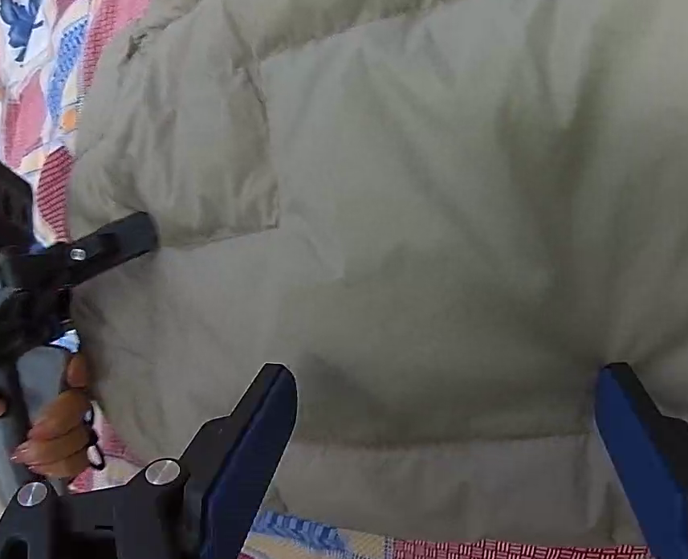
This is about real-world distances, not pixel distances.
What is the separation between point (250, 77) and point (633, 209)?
133 mm

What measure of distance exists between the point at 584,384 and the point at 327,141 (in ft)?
0.330

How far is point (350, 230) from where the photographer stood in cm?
14.3

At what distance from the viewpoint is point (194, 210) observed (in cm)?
19.2

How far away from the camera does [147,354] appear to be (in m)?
0.245

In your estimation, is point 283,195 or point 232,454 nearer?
point 232,454

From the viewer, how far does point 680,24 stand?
8.0cm

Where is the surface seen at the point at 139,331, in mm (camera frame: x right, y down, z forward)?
(-110, 28, 247)

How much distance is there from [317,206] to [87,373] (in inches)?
7.96

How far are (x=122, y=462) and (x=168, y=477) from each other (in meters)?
0.334

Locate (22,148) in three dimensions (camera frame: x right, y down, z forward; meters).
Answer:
(-0.389, -0.141, 0.482)

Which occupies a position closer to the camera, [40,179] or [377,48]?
[377,48]

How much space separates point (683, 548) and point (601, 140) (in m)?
0.086

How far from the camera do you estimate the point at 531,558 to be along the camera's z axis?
16.1cm

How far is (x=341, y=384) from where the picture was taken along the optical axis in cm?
15.6

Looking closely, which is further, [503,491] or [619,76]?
[503,491]

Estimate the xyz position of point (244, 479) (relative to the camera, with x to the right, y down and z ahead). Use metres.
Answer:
(-0.021, 0.040, 0.093)

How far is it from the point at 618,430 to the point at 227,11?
189mm

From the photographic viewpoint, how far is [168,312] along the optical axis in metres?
0.222

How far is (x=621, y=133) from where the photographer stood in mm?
93

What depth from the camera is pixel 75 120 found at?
350 mm

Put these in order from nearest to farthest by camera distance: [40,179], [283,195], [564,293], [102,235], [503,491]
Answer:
[564,293], [503,491], [283,195], [102,235], [40,179]

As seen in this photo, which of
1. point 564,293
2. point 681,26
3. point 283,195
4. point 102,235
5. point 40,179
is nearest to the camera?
point 681,26
